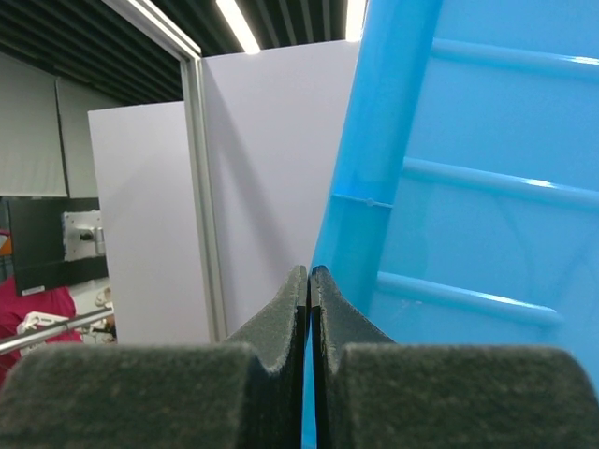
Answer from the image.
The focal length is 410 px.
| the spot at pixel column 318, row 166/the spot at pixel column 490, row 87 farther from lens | the spot at pixel column 318, row 166 |
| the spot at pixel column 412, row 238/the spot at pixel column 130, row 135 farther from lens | the spot at pixel column 130, row 135 |
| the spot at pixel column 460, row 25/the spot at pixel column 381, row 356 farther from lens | the spot at pixel column 460, row 25 |
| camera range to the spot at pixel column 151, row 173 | 840 millimetres |
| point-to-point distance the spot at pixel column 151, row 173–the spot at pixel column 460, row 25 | 764 millimetres |
